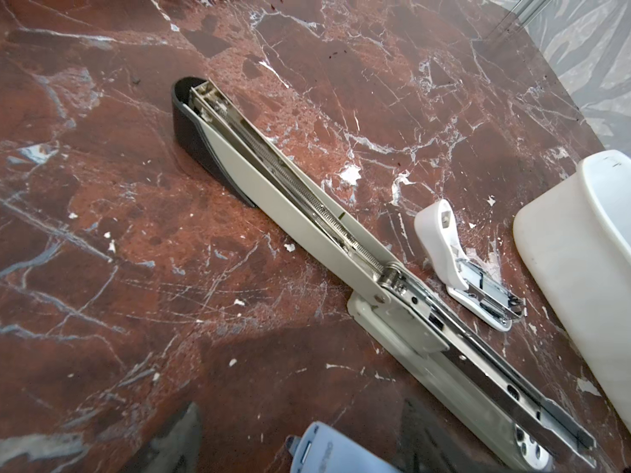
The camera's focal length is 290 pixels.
[INFO] end effector advance needed to reach the stapler at (312, 211): 7.9 cm
[INFO] EE-frame vertical error the stapler at (312, 211): 4.0 cm up
